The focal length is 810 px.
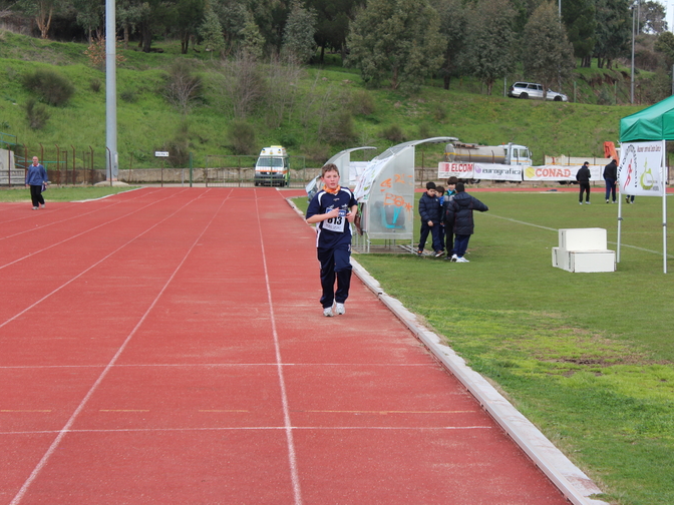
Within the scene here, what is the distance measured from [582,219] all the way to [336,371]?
19.8 meters

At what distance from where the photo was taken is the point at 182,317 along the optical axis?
33.0 ft

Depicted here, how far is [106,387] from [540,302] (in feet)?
21.5

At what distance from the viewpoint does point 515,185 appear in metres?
55.1

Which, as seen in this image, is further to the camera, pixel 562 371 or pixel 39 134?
pixel 39 134

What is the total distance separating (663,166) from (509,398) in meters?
8.67

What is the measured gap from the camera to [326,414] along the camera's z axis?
6137 mm

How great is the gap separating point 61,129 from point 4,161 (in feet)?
39.3

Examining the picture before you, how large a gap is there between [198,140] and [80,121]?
953 centimetres

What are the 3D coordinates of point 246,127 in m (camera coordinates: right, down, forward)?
(-7.75, -10.66, 68.96)

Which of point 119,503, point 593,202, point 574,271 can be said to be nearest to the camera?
point 119,503

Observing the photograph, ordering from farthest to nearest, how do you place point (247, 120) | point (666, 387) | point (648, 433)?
point (247, 120) > point (666, 387) > point (648, 433)

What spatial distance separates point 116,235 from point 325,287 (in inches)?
458

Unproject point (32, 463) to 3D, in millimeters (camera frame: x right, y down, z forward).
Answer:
(-1913, 1326, 5080)

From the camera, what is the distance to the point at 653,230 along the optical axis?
21.9 meters

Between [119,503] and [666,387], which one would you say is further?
[666,387]

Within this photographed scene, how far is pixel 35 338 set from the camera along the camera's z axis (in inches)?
347

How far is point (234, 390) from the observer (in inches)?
266

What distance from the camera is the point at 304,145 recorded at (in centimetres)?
7197

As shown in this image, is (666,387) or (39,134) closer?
(666,387)

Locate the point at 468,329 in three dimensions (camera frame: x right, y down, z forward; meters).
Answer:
(1.51, 0.88, 9.28)

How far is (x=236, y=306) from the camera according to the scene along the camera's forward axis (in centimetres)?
1093

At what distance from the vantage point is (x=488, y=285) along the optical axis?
507 inches
